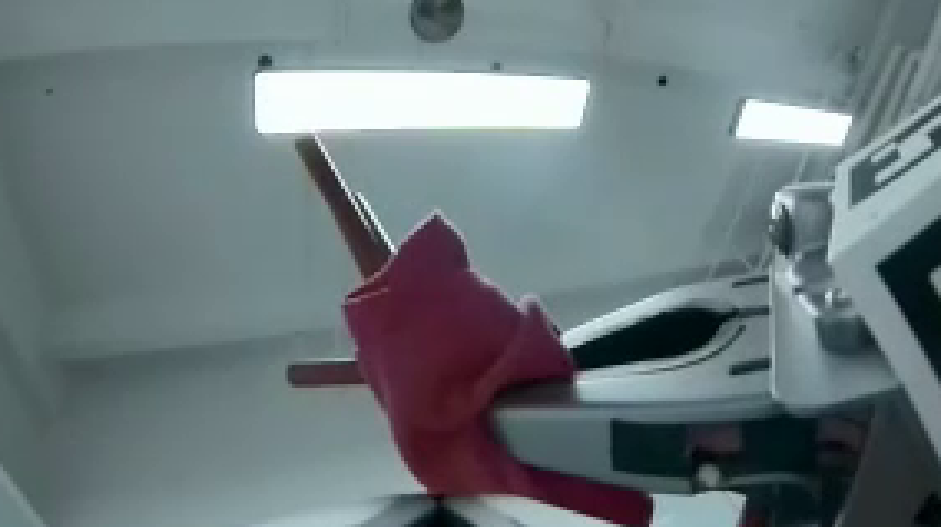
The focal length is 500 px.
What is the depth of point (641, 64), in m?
2.073
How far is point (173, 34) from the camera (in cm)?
138.6
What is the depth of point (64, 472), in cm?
173.3
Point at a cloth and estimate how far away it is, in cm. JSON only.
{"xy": [439, 339], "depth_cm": 17.0}
